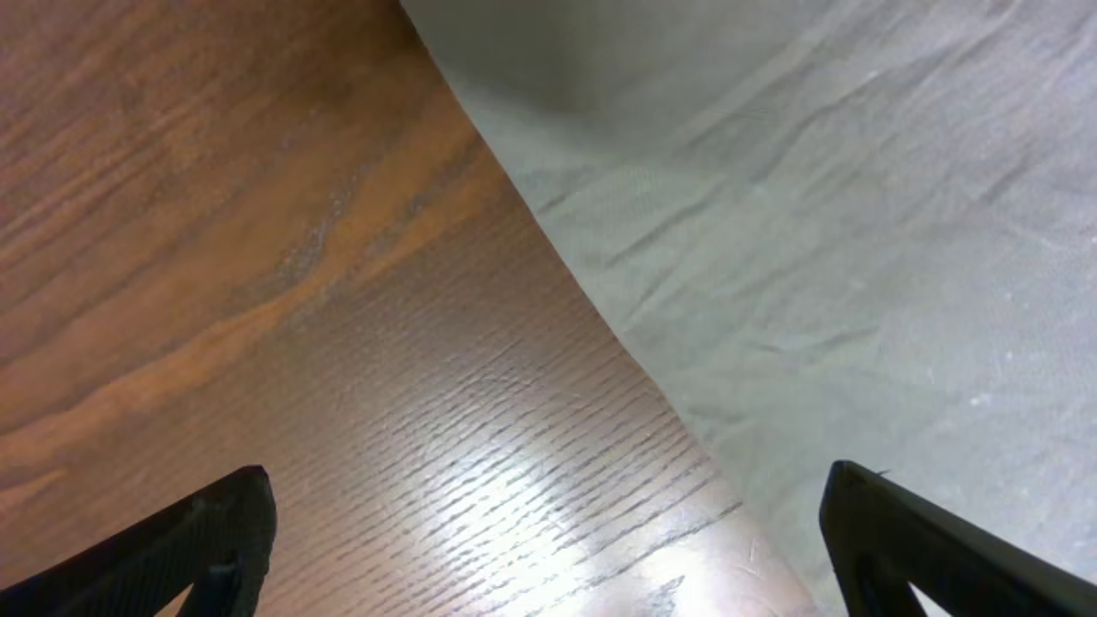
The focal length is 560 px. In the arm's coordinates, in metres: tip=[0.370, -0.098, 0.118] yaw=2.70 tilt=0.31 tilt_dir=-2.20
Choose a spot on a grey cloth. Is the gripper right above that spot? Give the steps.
Grey cloth: at (801, 168)
Where the gripper would land: (526, 356)
Error right in the image ≈ 0.095 m
Error up in the image ≈ 0.069 m
Image right, in the arm's axes = (cos(yaw), sin(yaw)) = (cos(2.70), sin(2.70)) = (-0.904, 0.427)
Image up, in the arm's axes = (-sin(yaw), cos(yaw)) = (-0.427, -0.904)
Move = error right * image right + error up * image up = 0.095 * (-0.904, 0.427) + 0.069 * (-0.427, -0.904) = (-0.115, -0.022) m
New position = tip + move = (0.370, -0.098) + (-0.115, -0.022) = (0.255, -0.120) m
Distance to move = sqrt((-0.115)^2 + (-0.022)^2) = 0.117 m
Lined up (within 0.02 m)? 0.117 >= 0.02, so no
